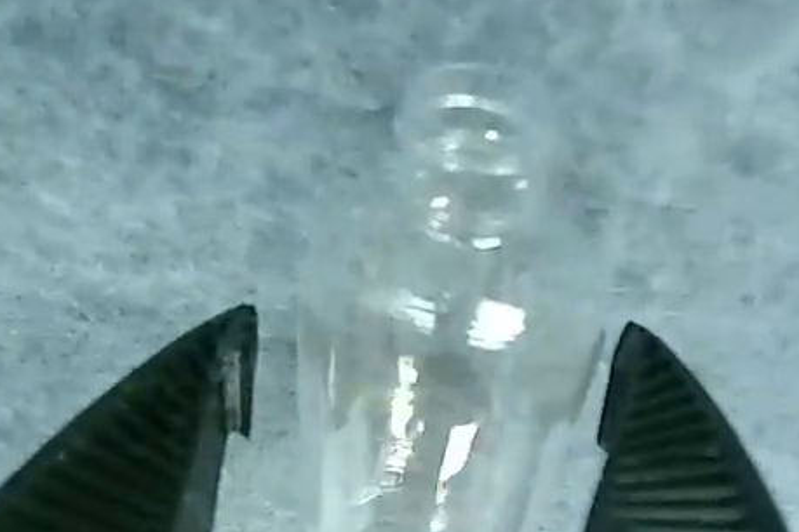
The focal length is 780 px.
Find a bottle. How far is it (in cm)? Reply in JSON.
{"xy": [443, 383], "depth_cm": 13.7}
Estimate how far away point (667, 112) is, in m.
0.109
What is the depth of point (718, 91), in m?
0.107
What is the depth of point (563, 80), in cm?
10.9
